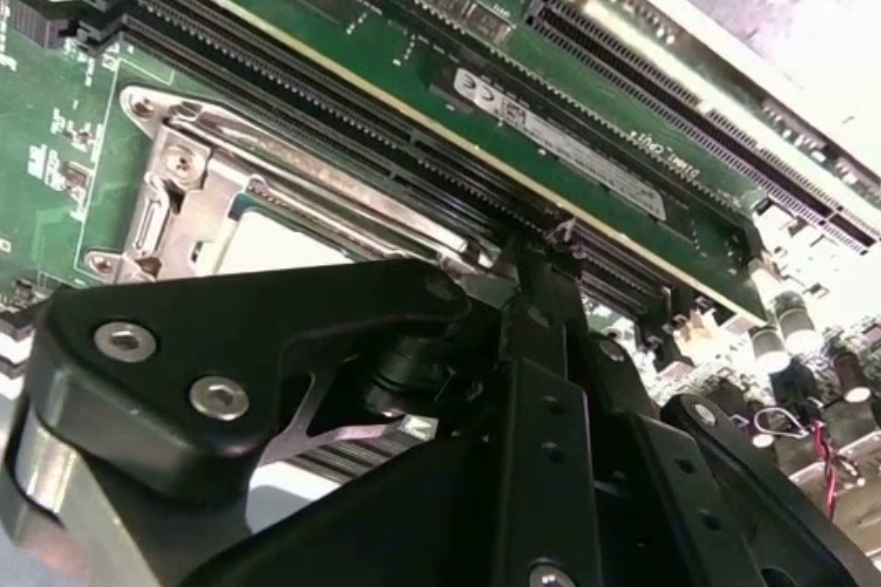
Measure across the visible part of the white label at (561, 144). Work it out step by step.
Real span ≈ 4.8 cm
Edge pixels: (455, 78), (664, 209)
Apparent span = sqrt((664 - 455)^2 + (209 - 78)^2) = 247 px
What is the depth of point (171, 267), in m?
0.168
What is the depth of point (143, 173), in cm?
15.6
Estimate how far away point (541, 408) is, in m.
0.090
